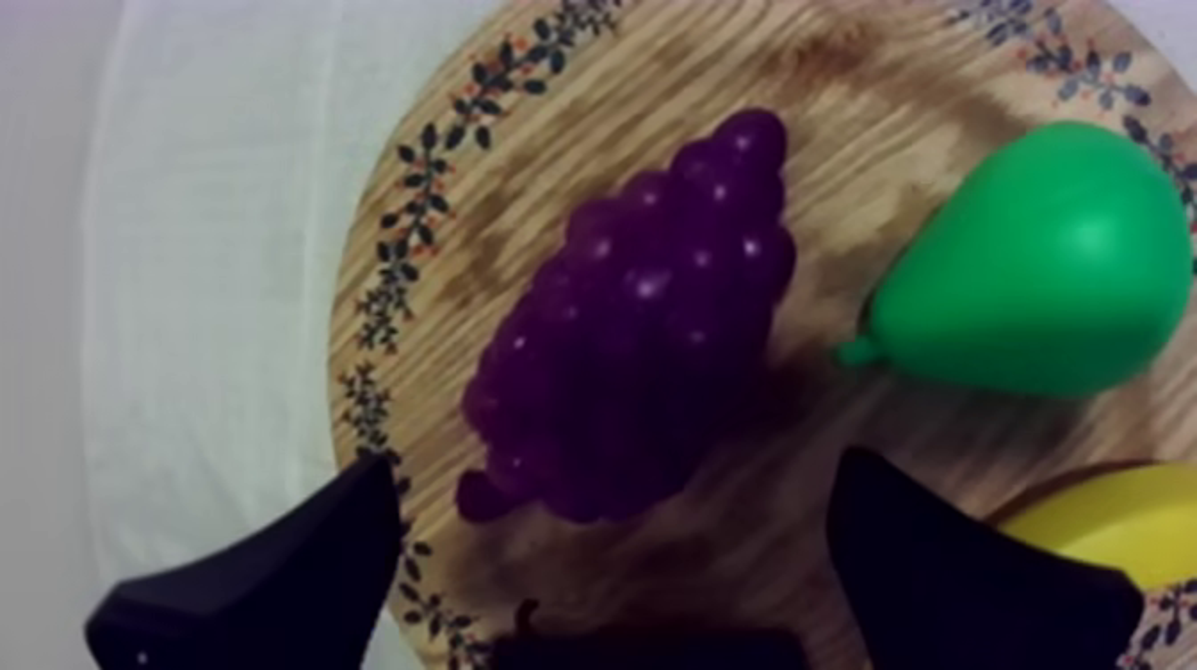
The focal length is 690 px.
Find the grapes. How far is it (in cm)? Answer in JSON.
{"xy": [633, 321], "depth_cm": 16.3}
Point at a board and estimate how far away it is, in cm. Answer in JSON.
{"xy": [857, 109], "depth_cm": 18.5}
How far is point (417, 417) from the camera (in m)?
0.237
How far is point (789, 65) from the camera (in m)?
0.188
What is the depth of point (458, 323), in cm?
23.1
